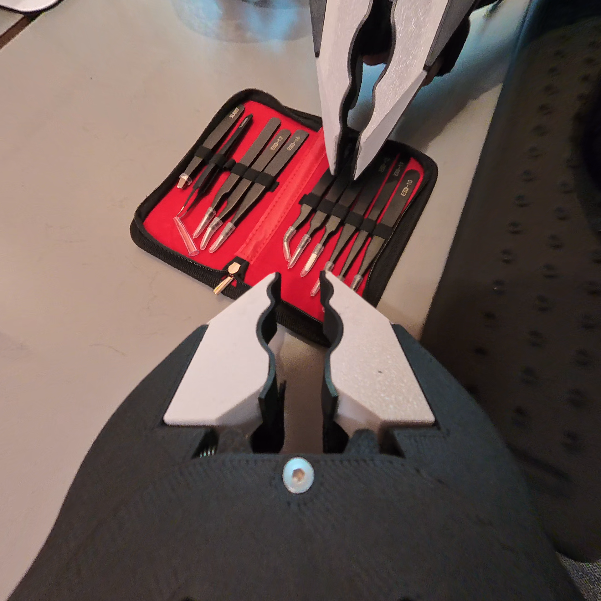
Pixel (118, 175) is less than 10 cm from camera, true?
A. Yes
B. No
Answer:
B.
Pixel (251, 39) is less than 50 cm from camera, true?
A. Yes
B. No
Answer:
A.
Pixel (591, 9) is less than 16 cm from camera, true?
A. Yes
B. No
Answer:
B.
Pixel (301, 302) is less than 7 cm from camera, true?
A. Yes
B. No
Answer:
B.
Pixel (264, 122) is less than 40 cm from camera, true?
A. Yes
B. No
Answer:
A.
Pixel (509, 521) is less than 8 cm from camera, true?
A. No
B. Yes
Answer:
B.
